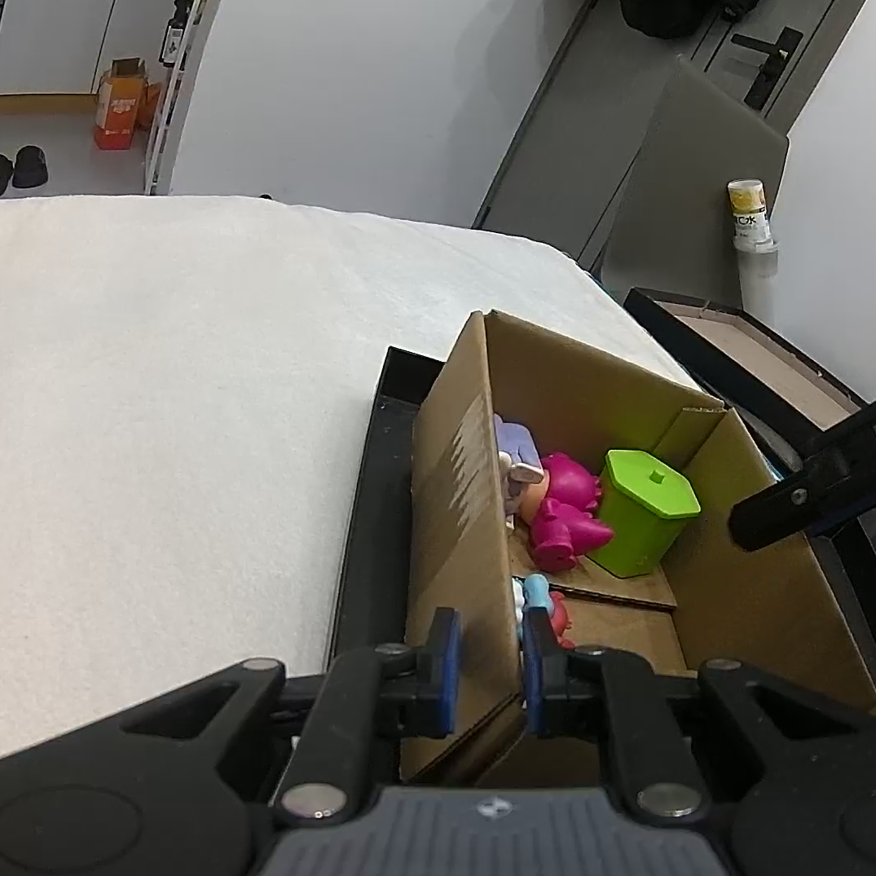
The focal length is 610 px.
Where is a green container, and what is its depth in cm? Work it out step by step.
Position in the image: (650, 503)
Opposite edges: (599, 508), (686, 523)
Span in the image = √((686 - 599)² + (523 - 508)²) = 88 px
Real span ≈ 4.5 cm
Distance = focal length · real span / span in the image = 610 · 4.5 / 88 = 31.2 cm
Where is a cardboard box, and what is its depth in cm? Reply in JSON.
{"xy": [121, 94], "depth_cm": 140.1}
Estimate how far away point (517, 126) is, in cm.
152.5
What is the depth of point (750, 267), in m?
0.954
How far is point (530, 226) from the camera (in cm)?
154.4
